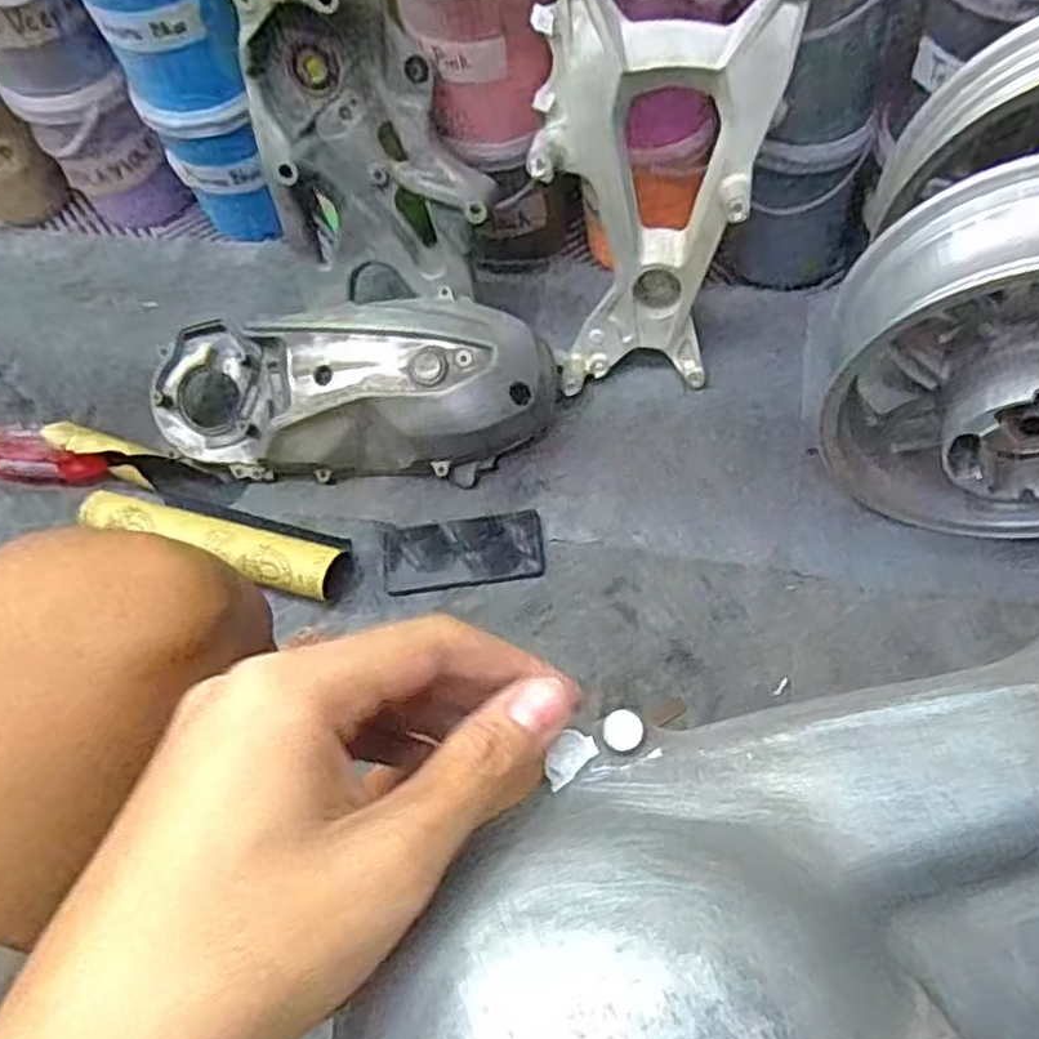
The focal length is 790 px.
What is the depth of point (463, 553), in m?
0.84
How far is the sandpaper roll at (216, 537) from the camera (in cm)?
81.7
